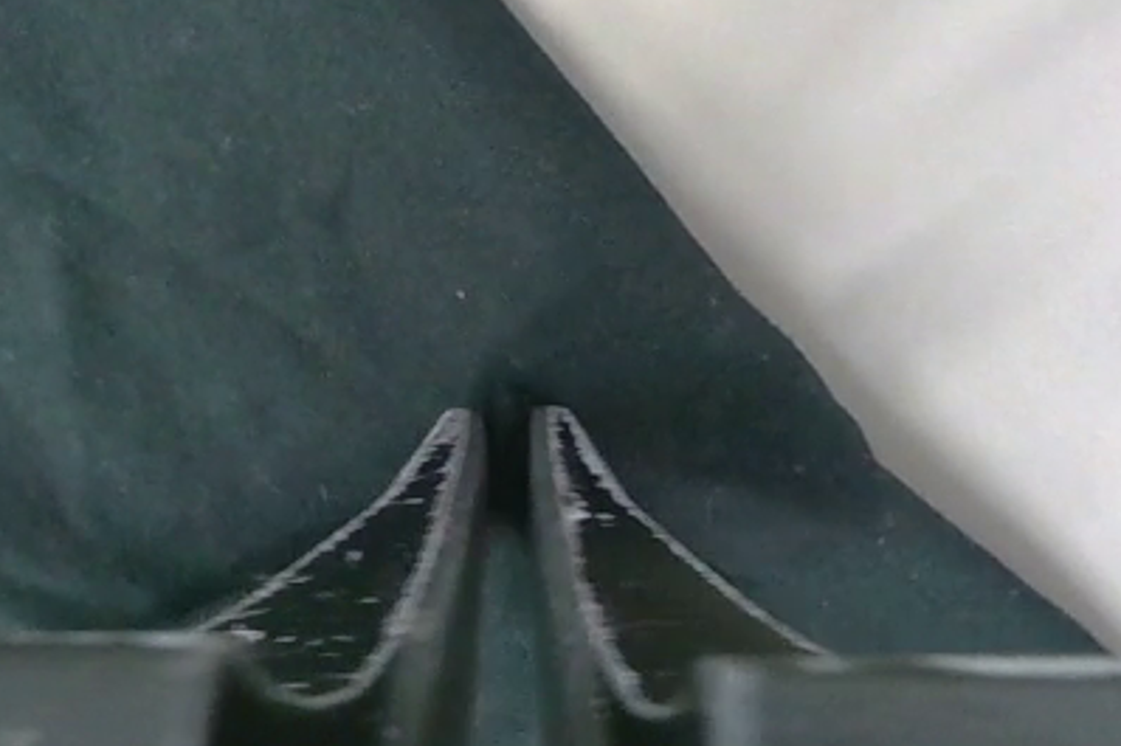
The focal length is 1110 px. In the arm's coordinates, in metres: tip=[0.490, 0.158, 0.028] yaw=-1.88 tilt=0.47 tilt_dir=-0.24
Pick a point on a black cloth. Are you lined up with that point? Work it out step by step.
Black cloth: pixel (105, 170)
Where the gripper would land: (508, 422)
Offset right in the image ≈ -0.050 m
Offset up in the image ≈ 0.035 m
Image right, in the arm's axes = (cos(yaw), sin(yaw)) = (cos(-1.88), sin(-1.88)) = (-0.304, -0.953)
Image up, in the arm's axes = (-sin(yaw), cos(yaw)) = (0.953, -0.304)
Move = offset right × image right + offset up × image up = -0.050 × (-0.304, -0.953) + 0.035 × (0.953, -0.304) = (0.049, 0.037) m
Goal = tip + move = (0.490, 0.158) + (0.049, 0.037) = (0.539, 0.195) m
Distance to move = √(0.049² + 0.037²) = 0.061 m
Lined up (within 0.02 m)? 0.061 ≥ 0.02, so no
